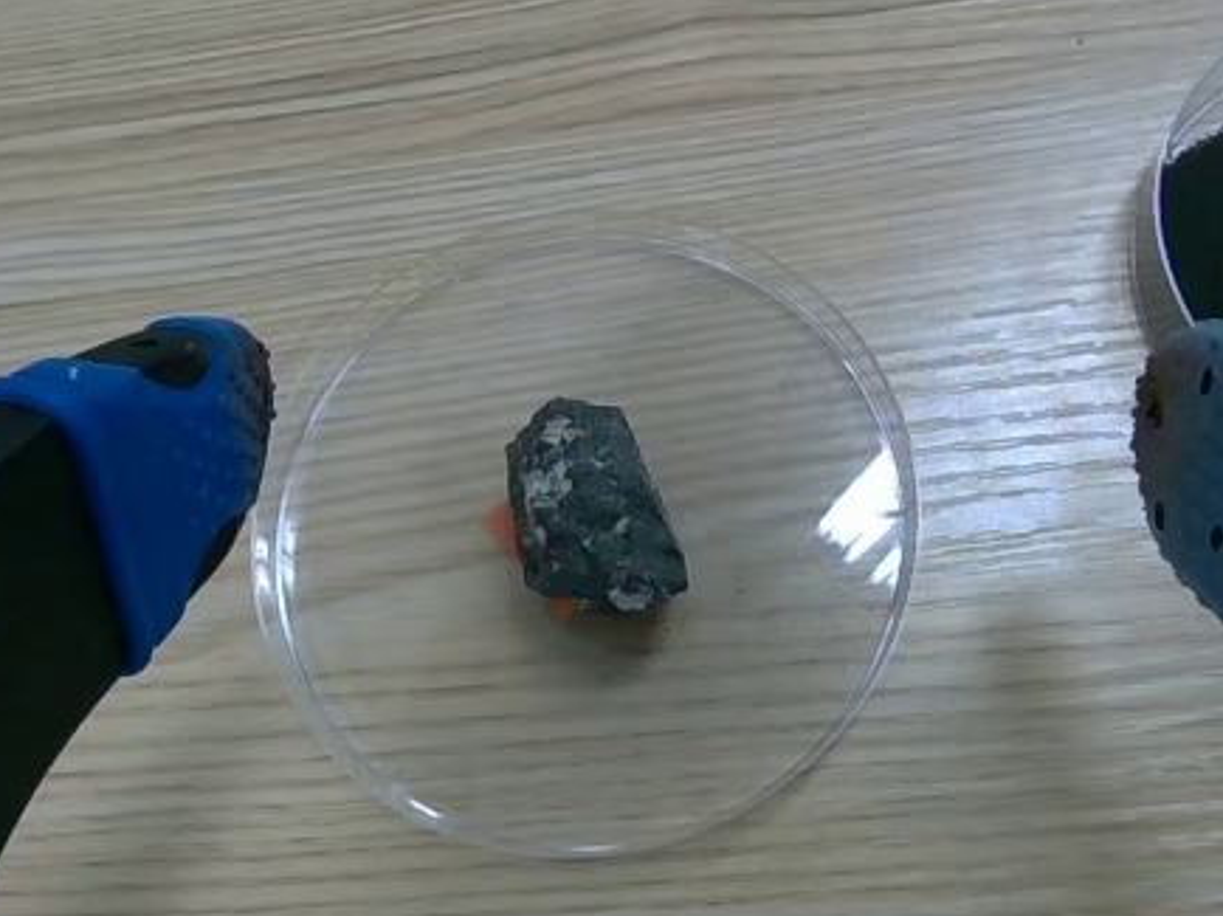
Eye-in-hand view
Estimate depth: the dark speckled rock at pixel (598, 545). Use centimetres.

The camera is 14.1 centimetres from the dark speckled rock at pixel (598, 545).

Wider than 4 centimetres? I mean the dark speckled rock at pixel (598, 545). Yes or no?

No

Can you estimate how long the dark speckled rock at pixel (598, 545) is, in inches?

It comes to about 1.2 inches.

